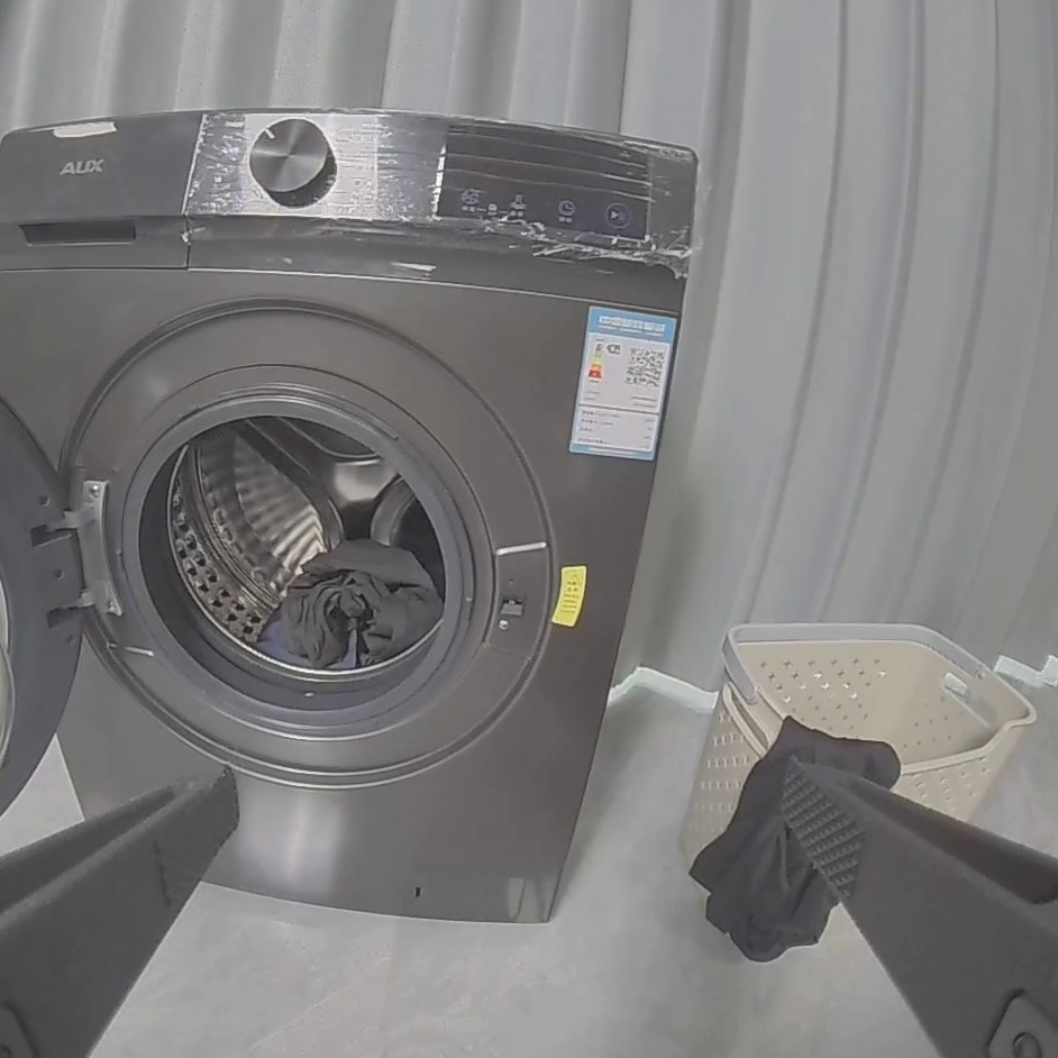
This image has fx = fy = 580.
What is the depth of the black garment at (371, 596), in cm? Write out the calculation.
Physical span ≈ 17.2 cm
Opposite edges: (286, 637), (425, 572)
Span in pixels = √((425 − 286)² + (637 − 572)²) = 153 px
Depth = focal length × physical span / span in pixels = 580 × 17.2 / 153 = 65.2 cm
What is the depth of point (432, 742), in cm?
53.2
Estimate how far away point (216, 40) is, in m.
0.766
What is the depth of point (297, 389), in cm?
44.3
